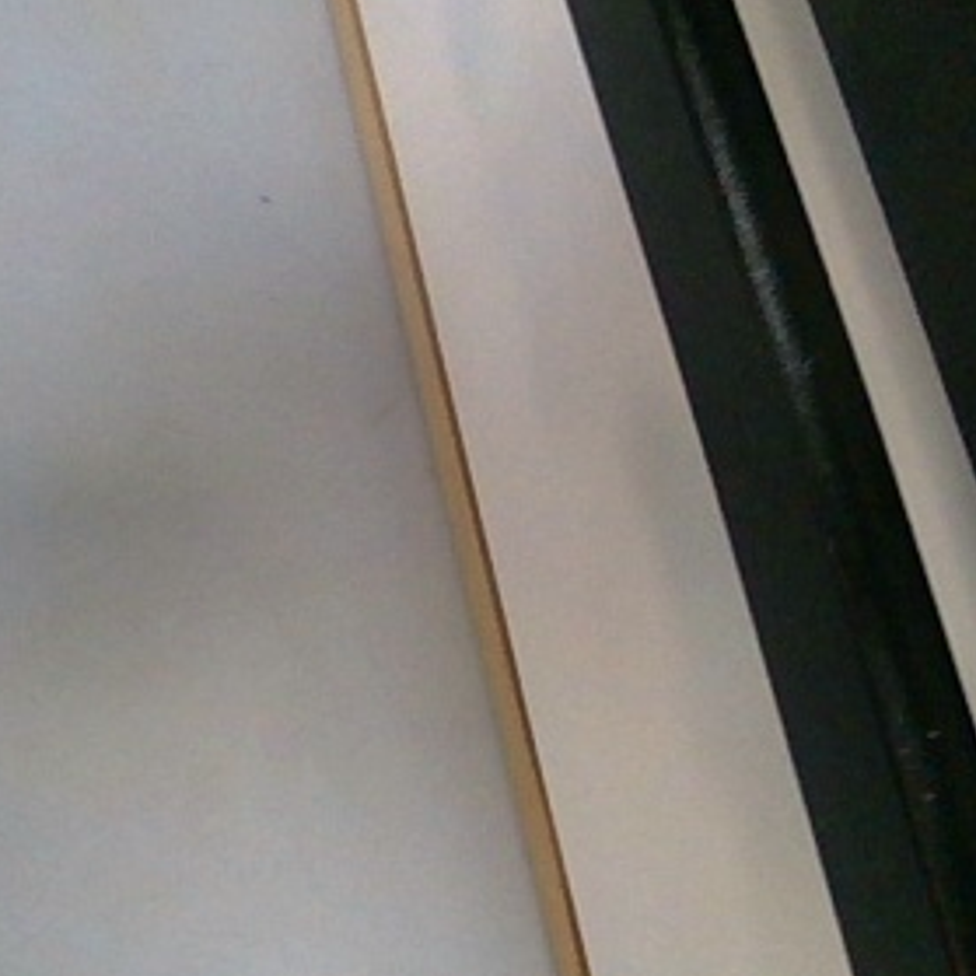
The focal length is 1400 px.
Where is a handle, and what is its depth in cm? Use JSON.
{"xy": [785, 505], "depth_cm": 9.5}
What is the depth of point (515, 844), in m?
0.250
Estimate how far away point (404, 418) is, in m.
0.270
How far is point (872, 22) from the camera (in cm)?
12.0
